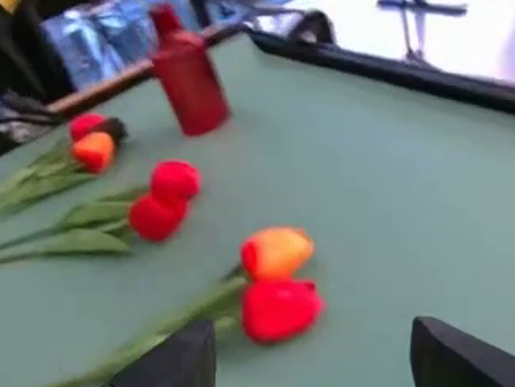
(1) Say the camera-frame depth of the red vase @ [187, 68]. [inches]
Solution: Along the camera's viewing axis, the red vase @ [187, 68] is 19.9 inches out.
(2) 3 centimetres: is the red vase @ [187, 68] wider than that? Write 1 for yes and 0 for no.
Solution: 1
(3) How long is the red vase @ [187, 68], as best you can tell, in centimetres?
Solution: The overall length of the red vase @ [187, 68] works out to 13.0 centimetres.
